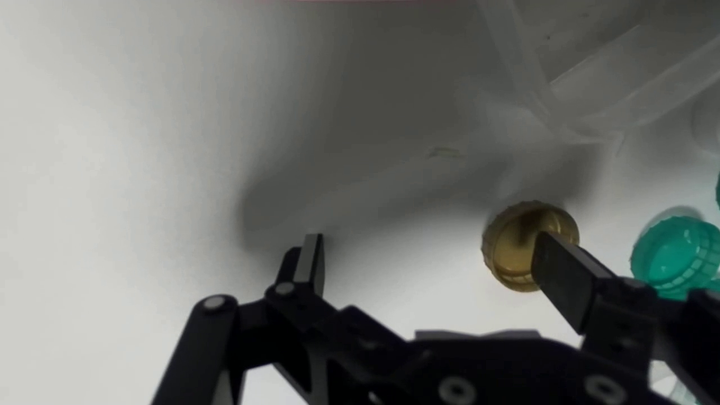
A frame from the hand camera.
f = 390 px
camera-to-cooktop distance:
Cooktop not found
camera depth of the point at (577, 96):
15.3 cm
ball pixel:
Ball not visible
